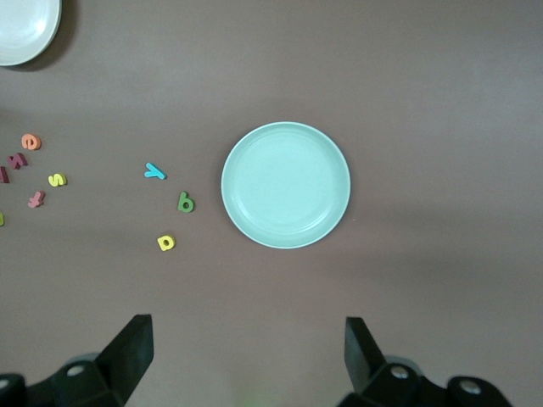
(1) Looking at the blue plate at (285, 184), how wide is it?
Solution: 197 mm.
